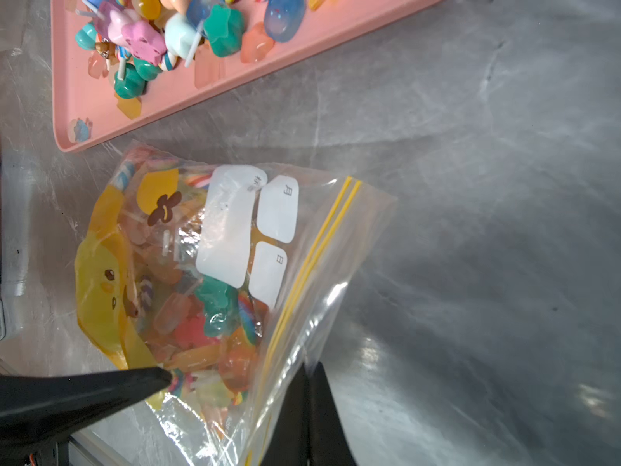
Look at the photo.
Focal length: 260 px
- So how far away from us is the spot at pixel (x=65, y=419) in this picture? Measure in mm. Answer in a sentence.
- The spot at pixel (x=65, y=419) appears at a camera distance of 120 millimeters.
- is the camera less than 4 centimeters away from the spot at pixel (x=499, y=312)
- Nope
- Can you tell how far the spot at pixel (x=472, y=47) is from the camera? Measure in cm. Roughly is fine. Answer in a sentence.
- The estimated depth of the spot at pixel (x=472, y=47) from the camera is 10 centimeters.
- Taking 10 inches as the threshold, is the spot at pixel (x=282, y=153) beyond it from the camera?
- Nope
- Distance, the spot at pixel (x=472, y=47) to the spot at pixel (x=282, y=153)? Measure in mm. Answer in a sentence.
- The distance from the spot at pixel (x=472, y=47) to the spot at pixel (x=282, y=153) is 92 millimeters.
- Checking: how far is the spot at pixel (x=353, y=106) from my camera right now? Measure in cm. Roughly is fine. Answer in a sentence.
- Relative to the camera, the spot at pixel (x=353, y=106) sits at a depth of 12 centimeters.
